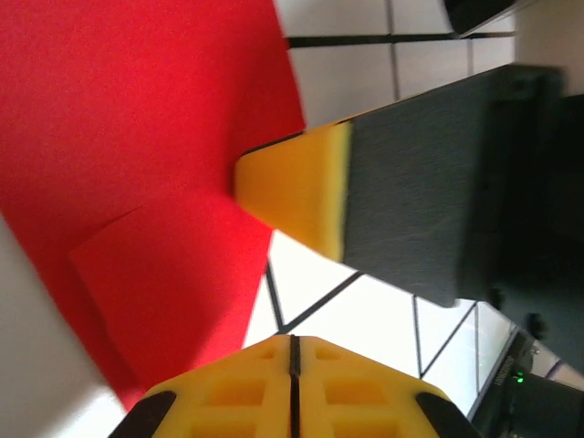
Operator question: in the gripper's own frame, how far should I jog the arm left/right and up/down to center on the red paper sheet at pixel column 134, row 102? Left: 41 millimetres / up: 59 millimetres
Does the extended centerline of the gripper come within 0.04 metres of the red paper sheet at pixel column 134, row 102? No
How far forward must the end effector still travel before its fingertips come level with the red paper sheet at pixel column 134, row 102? 25 millimetres
